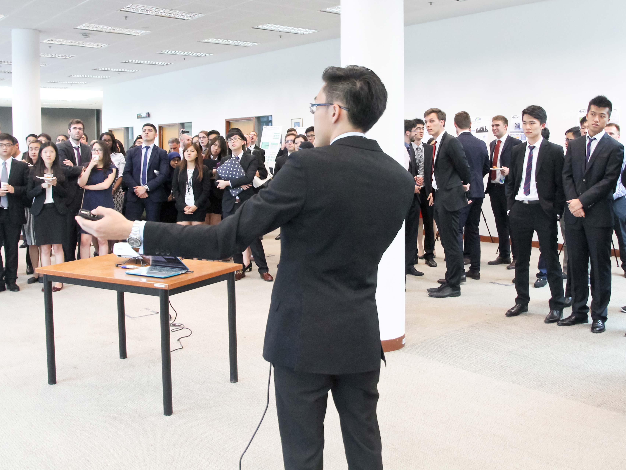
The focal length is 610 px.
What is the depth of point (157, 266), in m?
3.279
